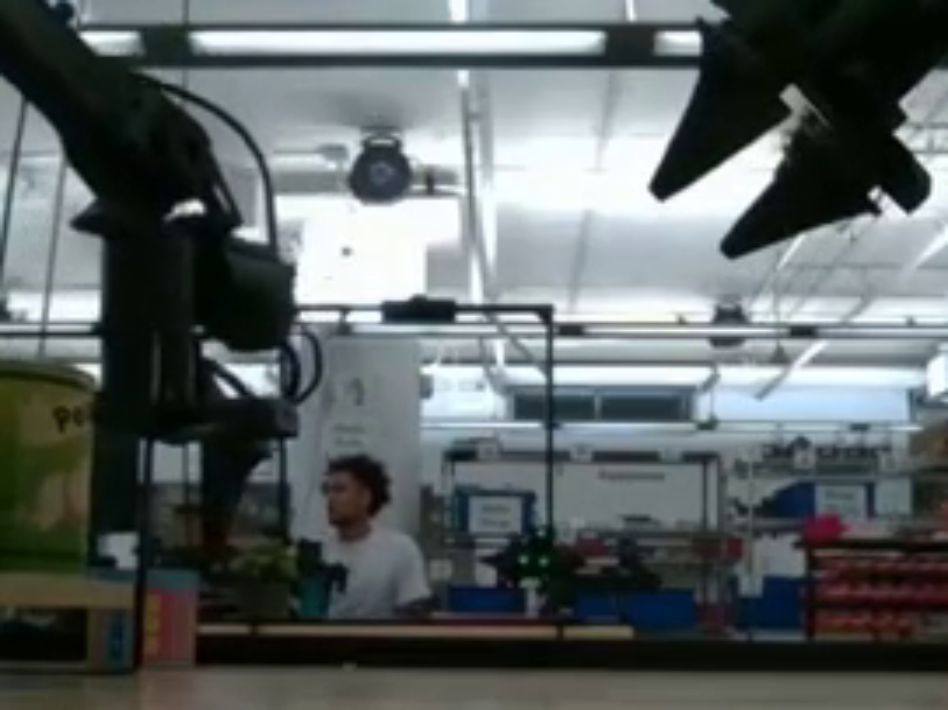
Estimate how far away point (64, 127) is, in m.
0.68
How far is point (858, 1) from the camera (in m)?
0.51
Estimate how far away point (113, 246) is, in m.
0.70
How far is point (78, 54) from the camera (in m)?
0.66
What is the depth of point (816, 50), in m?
0.48
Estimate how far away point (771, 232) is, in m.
0.58
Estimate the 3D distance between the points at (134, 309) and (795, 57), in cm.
41.0
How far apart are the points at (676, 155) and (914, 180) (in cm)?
13.1
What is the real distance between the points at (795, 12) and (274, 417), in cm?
36.0
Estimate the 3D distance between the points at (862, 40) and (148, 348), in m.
0.43
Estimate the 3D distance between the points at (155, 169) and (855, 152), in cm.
40.2
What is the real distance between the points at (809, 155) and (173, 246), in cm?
37.9
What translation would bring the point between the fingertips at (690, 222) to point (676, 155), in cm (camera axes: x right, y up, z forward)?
-1.3, 2.1, -4.1
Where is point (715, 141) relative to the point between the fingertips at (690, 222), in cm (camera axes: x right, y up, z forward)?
0.1, 2.2, -6.0
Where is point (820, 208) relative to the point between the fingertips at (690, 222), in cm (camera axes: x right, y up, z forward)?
6.5, 0.7, 0.0
